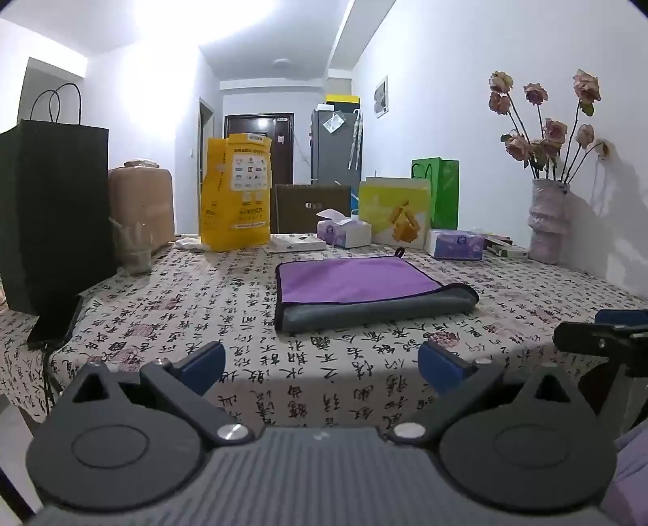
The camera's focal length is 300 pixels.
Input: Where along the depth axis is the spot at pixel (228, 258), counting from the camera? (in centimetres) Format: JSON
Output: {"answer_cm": 69}
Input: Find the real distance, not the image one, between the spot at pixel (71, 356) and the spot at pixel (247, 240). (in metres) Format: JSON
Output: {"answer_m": 0.59}
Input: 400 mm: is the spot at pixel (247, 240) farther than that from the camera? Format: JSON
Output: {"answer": true}
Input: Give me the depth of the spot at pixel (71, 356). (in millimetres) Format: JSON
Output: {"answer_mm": 250}
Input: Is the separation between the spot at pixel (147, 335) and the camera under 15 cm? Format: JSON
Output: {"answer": false}
